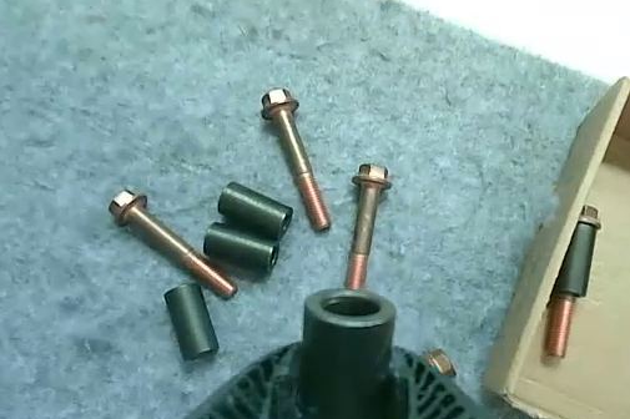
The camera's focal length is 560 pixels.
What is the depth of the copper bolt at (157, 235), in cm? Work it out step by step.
True size ≈ 6.7 cm
Opposite edges: (116, 195), (214, 291)
Size in pixels = √((214 - 116)² + (291 - 195)²) = 137 px
Depth = focal length · true size / size in pixels = 560 · 6.7 / 137 = 27.4 cm
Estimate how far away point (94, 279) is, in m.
0.289
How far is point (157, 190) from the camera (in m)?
0.297
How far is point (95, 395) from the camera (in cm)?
27.9
